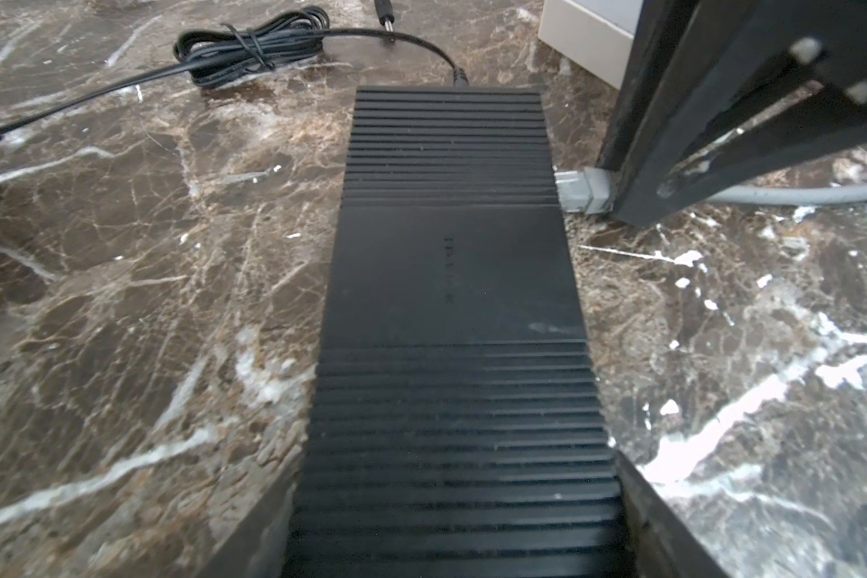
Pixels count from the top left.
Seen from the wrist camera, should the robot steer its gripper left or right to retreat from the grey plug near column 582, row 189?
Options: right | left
left
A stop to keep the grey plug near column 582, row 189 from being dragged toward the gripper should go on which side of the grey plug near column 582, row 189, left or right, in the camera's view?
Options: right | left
left
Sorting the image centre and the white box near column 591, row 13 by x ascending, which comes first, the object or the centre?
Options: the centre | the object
the centre
